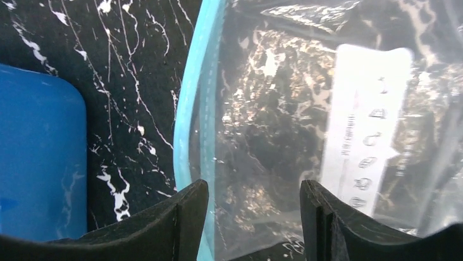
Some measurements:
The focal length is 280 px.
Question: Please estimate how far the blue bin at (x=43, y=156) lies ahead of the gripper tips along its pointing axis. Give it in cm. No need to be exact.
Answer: 4 centimeters

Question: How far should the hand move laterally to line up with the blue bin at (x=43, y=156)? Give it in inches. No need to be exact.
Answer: left: 6 inches

